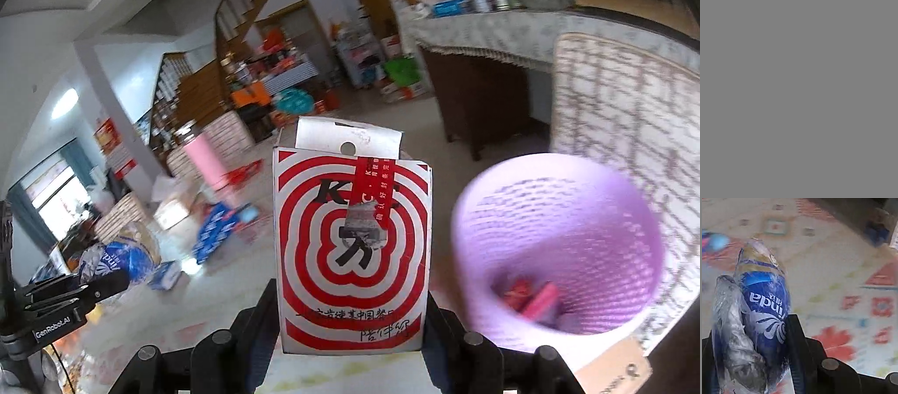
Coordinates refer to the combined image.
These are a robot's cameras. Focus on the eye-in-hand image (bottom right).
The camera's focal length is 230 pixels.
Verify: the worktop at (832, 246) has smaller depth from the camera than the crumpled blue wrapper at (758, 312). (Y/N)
N

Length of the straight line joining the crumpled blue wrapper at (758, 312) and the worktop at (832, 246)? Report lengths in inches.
10.2 in

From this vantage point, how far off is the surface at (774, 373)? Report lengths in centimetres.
10.0 cm

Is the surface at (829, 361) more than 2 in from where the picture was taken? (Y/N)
Y

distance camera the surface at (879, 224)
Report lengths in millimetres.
1211 mm

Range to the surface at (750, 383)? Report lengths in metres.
0.092 m

